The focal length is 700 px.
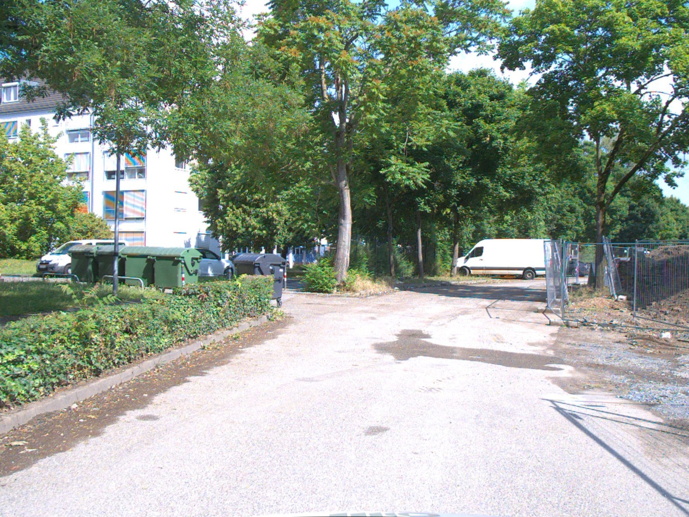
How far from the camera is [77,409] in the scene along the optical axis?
6595 mm

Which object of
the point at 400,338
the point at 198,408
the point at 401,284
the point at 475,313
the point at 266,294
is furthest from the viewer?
the point at 401,284

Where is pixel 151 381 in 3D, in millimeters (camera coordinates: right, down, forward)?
(-2314, 1401, 8347)

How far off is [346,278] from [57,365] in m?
19.6

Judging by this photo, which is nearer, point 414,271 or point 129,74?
point 129,74

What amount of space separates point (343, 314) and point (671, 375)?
33.1 feet

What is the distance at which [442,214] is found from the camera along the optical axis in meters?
38.3

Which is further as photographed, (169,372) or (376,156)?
(376,156)

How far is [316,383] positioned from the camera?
8827mm

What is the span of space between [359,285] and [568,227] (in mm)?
48708

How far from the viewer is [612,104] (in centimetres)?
2224

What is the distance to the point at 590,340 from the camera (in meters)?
14.8

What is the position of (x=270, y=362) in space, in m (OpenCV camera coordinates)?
(-1.10, 1.49, 10.38)

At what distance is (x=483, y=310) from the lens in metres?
22.0

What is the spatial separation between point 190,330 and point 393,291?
1980cm

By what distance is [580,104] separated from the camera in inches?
939

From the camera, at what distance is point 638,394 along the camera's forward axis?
8.89 m

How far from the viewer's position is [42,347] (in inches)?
270

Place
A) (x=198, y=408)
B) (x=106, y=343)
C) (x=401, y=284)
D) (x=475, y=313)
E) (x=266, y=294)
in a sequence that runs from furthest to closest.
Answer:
(x=401, y=284) > (x=475, y=313) > (x=266, y=294) > (x=106, y=343) > (x=198, y=408)

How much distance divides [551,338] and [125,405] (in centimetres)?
1027

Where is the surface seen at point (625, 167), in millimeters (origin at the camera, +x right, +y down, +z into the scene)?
(11422, -3528, 28151)

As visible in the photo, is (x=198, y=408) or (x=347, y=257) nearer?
(x=198, y=408)

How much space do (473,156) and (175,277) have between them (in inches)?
715
